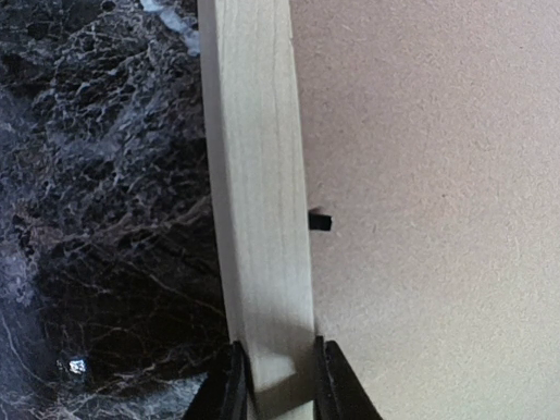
Does the marble at (78,297) lie left or right of the jaws?
left
Along the direction of approach, how far does the marble at (78,297) lie ahead of the tips? I need it in millimetres. Number only.
5
how far is the marble at (78,297) off the gripper line vertically in the hand cam
I need it in millimetres. Number only. Count up as positive.
+14
